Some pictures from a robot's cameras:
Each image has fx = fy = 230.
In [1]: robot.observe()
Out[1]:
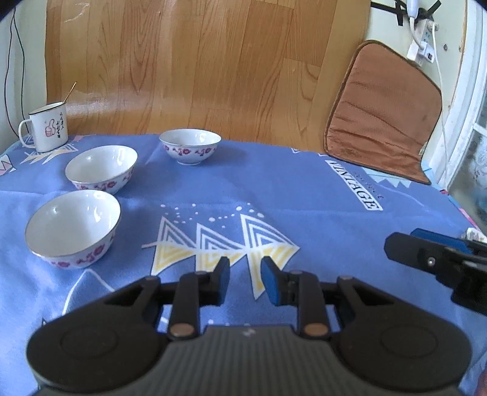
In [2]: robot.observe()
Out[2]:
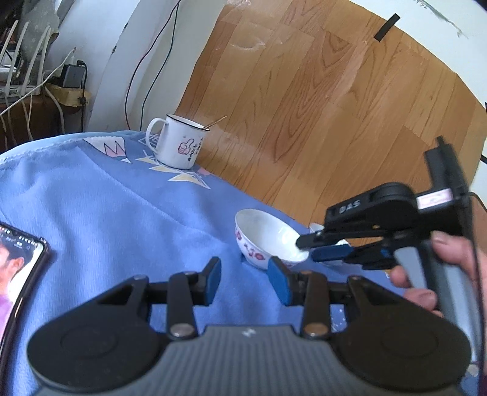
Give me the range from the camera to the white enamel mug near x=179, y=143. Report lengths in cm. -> about 38.7 cm
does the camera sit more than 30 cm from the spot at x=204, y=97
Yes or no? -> yes
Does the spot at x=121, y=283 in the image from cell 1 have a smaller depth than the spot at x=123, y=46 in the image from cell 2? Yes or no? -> yes
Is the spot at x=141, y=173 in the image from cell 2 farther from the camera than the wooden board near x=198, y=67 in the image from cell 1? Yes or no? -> no
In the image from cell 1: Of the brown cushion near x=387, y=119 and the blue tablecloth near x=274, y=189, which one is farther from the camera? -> the brown cushion
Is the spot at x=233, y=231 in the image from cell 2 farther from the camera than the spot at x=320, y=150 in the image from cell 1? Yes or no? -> no
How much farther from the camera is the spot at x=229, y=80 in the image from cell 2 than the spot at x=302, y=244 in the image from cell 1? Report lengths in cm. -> 25.0 cm
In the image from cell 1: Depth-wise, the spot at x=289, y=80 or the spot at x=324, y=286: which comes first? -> the spot at x=324, y=286
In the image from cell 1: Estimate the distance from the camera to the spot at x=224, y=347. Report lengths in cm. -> about 5.1 cm
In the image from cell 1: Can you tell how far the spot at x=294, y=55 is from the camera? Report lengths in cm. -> about 40.2 cm
